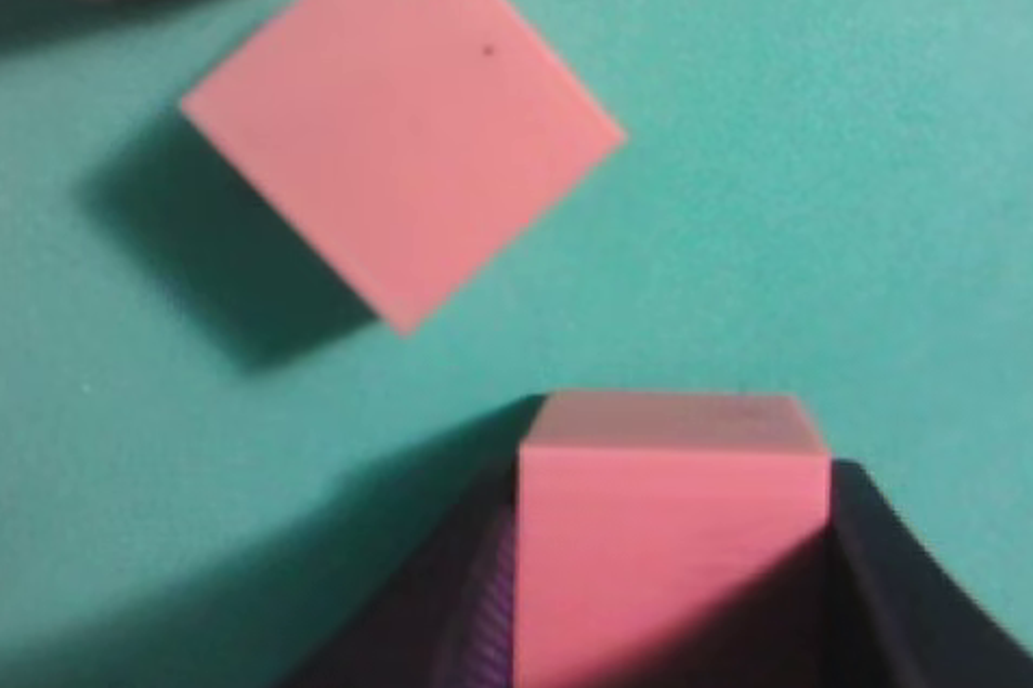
gripper aperture needed for the turned cube (inches)?
1.2
Report the depth value at the turned cube. (in inches)
4.0
